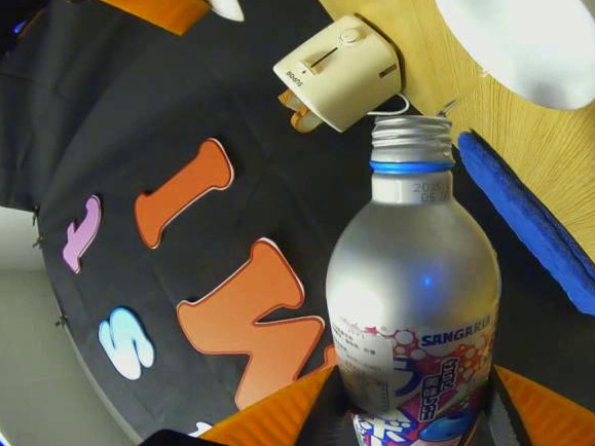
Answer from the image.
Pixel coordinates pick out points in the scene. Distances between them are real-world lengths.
[request] What distance is there between pixel (432, 255) and pixel (587, 160)?
[reply] 198 millimeters
[request] From the camera's point of view, which is nearer: pixel (432, 255) or pixel (181, 71)?
[reply] pixel (432, 255)
[request] Which sits further from the lens, pixel (587, 160) or pixel (150, 128)?
[reply] pixel (150, 128)
[request] Checking: how far is pixel (569, 337) from my camera right now?
[reply] 364 millimeters
[request] what depth is pixel (335, 388) at
[reply] 124 millimeters
[request] What's the camera's distance to pixel (408, 417)?
[reply] 93 millimeters
